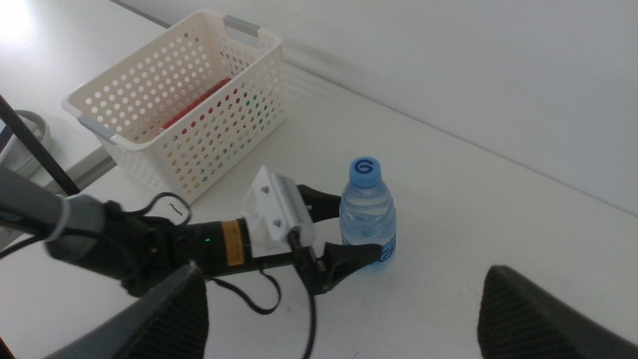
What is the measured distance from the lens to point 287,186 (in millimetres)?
424

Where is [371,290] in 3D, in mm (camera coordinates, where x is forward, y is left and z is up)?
(538, -62, -134)

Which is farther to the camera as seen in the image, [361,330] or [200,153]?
[200,153]

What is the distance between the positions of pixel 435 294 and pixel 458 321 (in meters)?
0.038

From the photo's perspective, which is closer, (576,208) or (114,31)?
(576,208)

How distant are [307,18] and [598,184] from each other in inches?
19.22

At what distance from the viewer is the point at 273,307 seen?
53.5cm

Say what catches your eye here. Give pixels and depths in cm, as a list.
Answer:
- dustbin (215,110): 59.1 cm
- bottle (368,215): 47.4 cm

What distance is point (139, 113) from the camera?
2.307ft

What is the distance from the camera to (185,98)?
0.761 metres

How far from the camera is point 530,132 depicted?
1.977ft

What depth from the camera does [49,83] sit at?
87.5 centimetres

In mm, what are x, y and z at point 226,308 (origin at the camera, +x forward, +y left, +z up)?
(541, 111, -156)

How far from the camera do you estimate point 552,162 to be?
61.1 centimetres

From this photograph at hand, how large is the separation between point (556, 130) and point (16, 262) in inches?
29.06

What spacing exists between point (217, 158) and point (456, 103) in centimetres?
35.1

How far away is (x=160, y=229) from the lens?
0.407 meters

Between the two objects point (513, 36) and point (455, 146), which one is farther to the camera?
point (455, 146)
